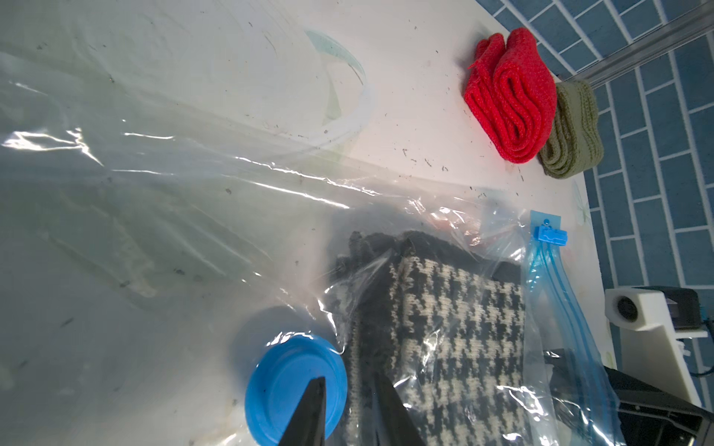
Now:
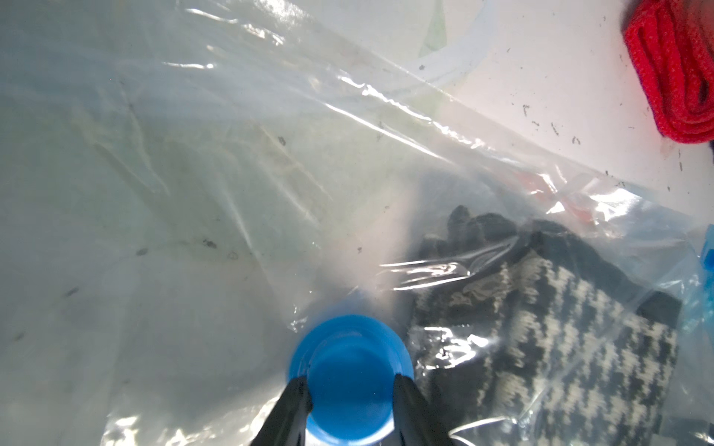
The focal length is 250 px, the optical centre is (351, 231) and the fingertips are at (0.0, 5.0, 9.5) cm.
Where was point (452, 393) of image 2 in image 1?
[375, 363]
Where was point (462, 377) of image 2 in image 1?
[379, 350]
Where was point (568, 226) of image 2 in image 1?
[429, 231]
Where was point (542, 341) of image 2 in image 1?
[423, 311]
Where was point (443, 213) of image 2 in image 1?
[347, 234]
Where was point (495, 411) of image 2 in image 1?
[403, 368]
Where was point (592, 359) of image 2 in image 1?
[466, 317]
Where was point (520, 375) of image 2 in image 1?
[413, 338]
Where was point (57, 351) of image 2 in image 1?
[54, 371]
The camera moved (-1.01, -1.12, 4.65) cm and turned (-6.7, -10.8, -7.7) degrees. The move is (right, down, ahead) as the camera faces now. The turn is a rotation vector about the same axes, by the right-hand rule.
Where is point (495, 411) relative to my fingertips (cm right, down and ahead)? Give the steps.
Same point in image 1: (403, 368)
Lens distortion: small
With the camera's turn undone = (403, 368) rotated by (6.7, 10.8, 7.7) degrees = (433, 347)
Disparity in y = 347 - 411 = -64 px
Pixels from centre = 347 - 231 = 116 px
Depth = (focal length × move down - pixels from centre × move ahead) / disparity = (250 × (-1.12) - 116 × 4.65) / (-64) = (-280 - 539.4) / (-64) = -819.4 / (-64) = 12.8 cm
Right of the camera ≈ 7.4 cm
Down from the camera ≈ 8.7 cm
Offset = (right, down, depth) - fingertips = (7.4, 8.7, 12.8) - (0.0, 5.0, 9.5) = (7.4, 3.7, 3.3) cm
If I closed now, would that point be between the fingertips? no
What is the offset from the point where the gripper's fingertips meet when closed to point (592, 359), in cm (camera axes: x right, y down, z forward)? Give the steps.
Same point in image 1: (466, 317)
Lens distortion: small
With the camera's turn undone = (466, 317) rotated by (6.7, 10.8, 7.7) degrees = (511, 311)
Disparity in x = 511 - 592 = -81 px
Pixels from centre = 511 - 351 = 160 px
Depth = (focal length × move right - pixels from centre × move ahead) / disparity = (250 × (-1.01) - 160 × 4.65) / (-81) = (-252.5 - 744) / (-81) = -996.5 / (-81) = 12.3 cm
Right of the camera ≈ 11.9 cm
Down from the camera ≈ 5.9 cm
Offset = (right, down, depth) - fingertips = (11.9, 5.9, 12.3) - (0.0, 5.0, 9.5) = (11.9, 0.9, 2.8) cm
If I closed now, would that point be between the fingertips? no
